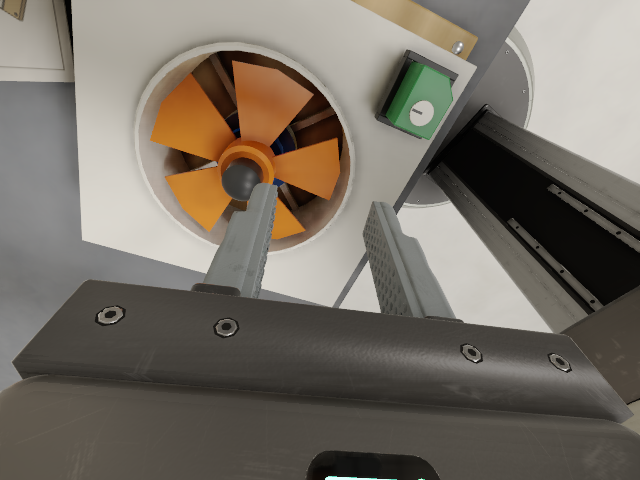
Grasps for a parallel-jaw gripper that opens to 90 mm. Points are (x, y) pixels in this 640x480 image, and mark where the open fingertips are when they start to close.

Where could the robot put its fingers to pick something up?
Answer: [[122, 98], [165, 121]]

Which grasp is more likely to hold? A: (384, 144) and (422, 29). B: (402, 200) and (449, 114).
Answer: A

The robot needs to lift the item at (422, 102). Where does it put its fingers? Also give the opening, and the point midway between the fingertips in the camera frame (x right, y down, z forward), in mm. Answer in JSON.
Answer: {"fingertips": [[376, 157], [455, 18]], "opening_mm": 88, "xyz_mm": [59, -92, 196]}

